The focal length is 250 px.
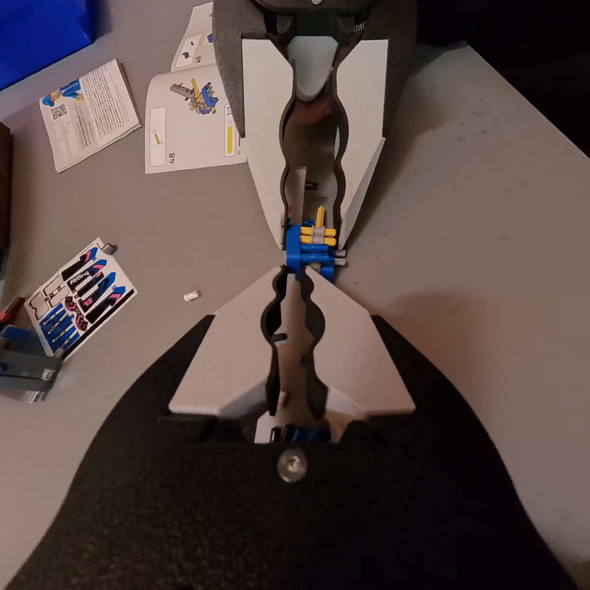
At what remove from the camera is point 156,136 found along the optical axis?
9.24 inches

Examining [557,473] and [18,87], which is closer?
[557,473]

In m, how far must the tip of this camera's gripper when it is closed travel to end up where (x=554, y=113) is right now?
0.219

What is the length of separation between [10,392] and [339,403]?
0.265 metres

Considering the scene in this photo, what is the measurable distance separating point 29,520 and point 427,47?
0.458m

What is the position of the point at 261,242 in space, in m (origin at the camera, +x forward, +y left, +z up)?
(0.187, 0.025, 0.039)

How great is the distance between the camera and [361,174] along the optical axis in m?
0.138

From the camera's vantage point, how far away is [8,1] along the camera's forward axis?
287 mm

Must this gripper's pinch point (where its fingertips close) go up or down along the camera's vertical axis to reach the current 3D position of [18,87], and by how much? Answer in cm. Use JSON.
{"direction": "up", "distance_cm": 27.5}

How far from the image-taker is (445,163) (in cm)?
17.6

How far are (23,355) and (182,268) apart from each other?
0.119 meters

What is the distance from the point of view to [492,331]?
5.43 inches

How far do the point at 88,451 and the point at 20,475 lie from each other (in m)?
0.193

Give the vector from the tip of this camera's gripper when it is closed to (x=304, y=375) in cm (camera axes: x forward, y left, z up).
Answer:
(-0.1, -0.6, -6.3)

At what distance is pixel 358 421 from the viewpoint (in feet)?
0.202

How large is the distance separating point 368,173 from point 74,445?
0.841ft

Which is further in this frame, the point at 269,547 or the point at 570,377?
the point at 570,377

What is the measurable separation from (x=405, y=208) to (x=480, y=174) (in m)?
0.054

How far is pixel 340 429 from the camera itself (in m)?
0.073

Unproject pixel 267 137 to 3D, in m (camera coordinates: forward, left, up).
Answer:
(0.131, 0.015, 0.083)

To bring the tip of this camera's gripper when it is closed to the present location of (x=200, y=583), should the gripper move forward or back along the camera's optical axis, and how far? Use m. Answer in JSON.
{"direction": "back", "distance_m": 0.116}

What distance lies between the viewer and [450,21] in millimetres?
191

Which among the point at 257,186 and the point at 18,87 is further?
the point at 18,87

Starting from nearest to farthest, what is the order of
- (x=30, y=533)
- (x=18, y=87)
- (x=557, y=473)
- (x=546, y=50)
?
(x=557, y=473), (x=30, y=533), (x=546, y=50), (x=18, y=87)

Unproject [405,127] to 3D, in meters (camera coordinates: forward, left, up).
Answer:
(0.192, -0.086, 0.130)

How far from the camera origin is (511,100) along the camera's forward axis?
0.180m

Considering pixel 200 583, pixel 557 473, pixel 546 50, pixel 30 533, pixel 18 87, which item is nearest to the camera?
pixel 200 583
